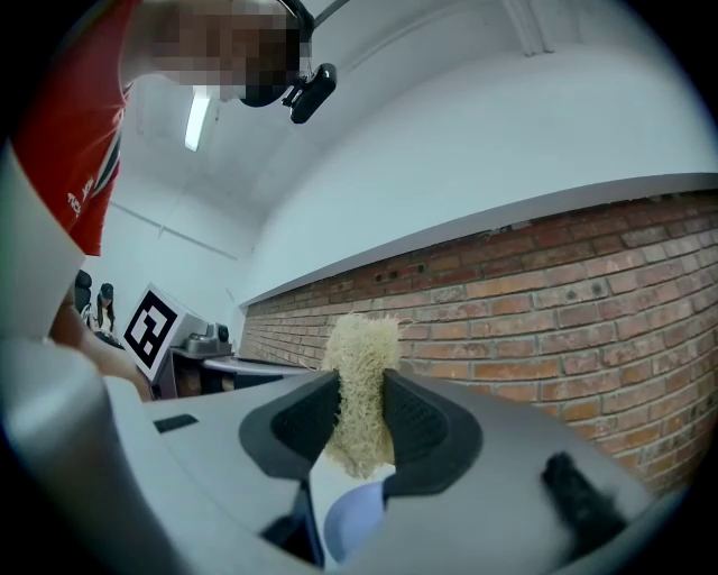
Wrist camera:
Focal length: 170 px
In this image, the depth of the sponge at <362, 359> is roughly 0.10 metres.
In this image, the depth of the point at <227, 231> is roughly 2.22 metres.
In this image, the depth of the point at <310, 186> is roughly 1.49 metres.
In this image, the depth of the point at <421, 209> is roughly 0.52 metres.
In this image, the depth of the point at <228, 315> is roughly 2.07 metres.
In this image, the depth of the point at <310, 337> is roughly 0.95 metres.
